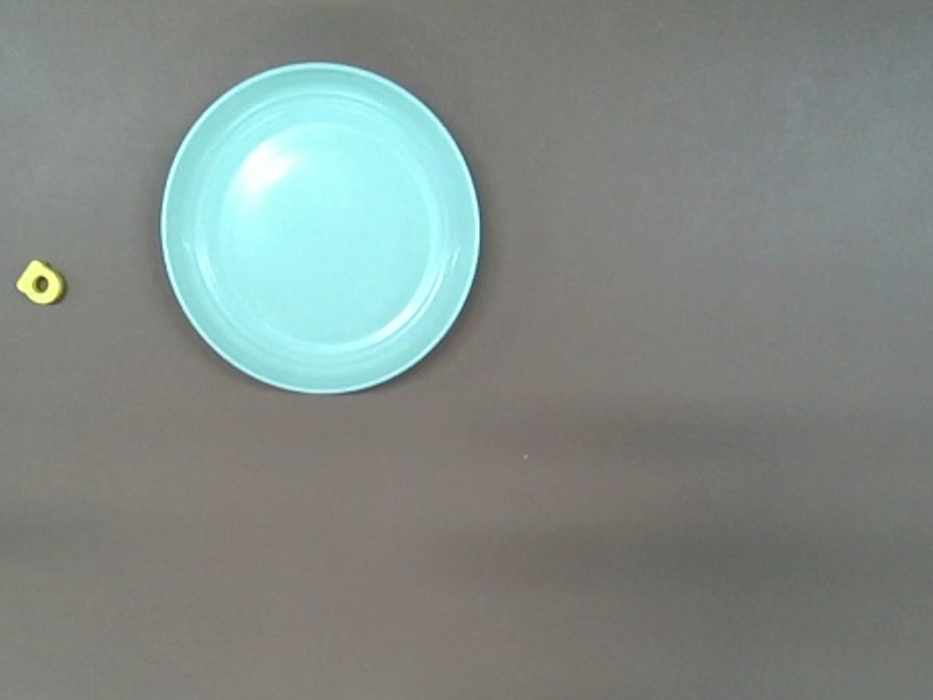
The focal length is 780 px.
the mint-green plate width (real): 0.198 metres
